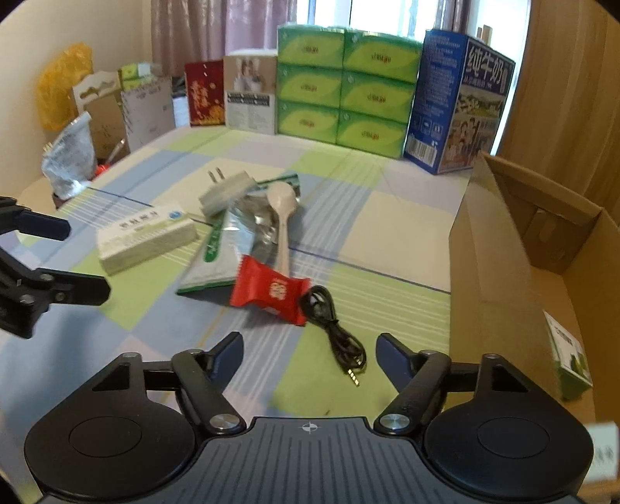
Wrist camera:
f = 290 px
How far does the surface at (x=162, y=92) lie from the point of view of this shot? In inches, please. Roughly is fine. 42 inches
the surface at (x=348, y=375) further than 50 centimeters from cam no
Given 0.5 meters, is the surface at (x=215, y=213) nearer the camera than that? yes
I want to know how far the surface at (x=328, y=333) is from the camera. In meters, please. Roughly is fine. 0.24 meters
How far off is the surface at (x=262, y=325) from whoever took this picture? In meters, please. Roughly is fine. 0.25 meters
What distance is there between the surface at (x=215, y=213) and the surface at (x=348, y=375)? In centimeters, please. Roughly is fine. 24 centimeters
